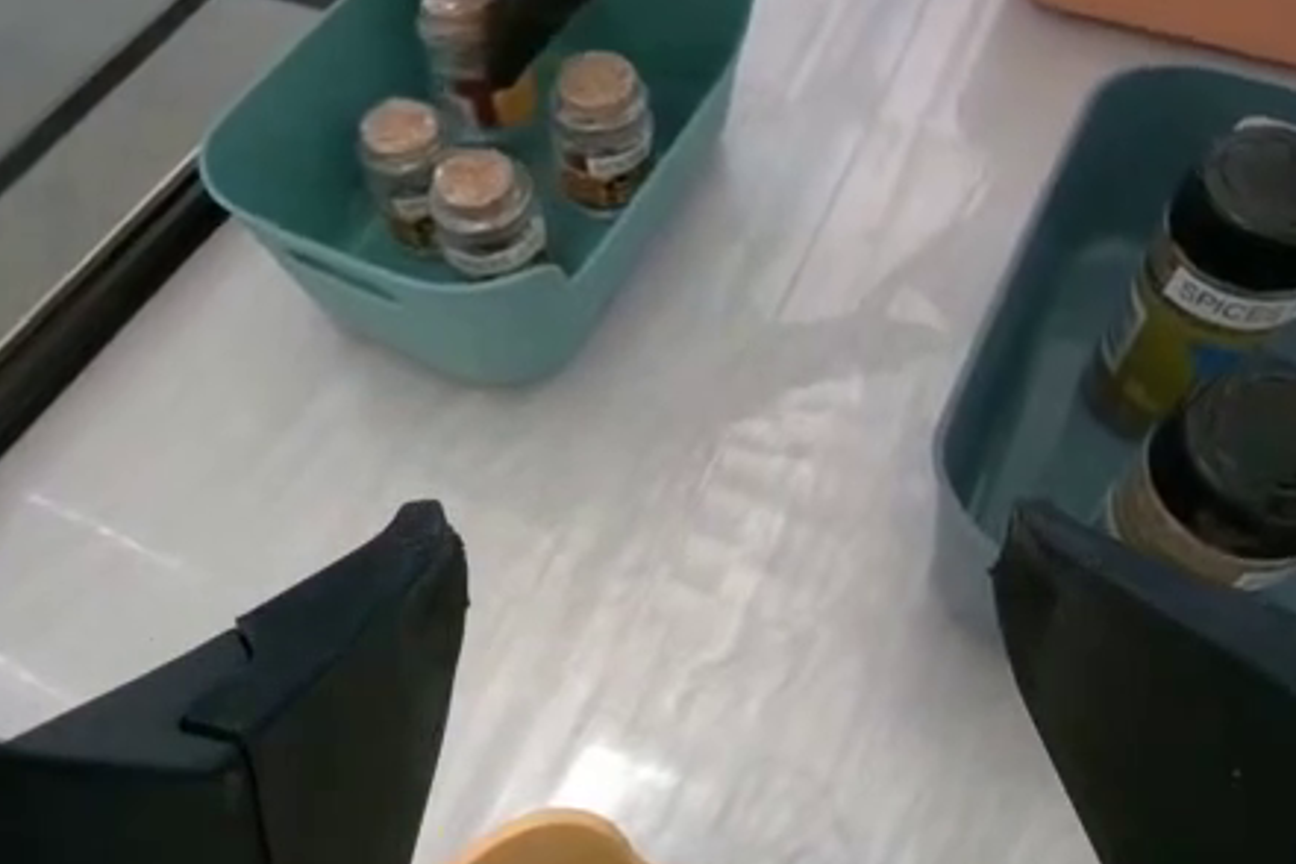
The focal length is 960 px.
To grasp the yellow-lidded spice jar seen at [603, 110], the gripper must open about 3.7 cm.
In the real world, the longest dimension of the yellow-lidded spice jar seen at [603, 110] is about 6.2 cm.
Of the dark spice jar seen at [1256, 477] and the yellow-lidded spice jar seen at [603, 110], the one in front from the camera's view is the dark spice jar.
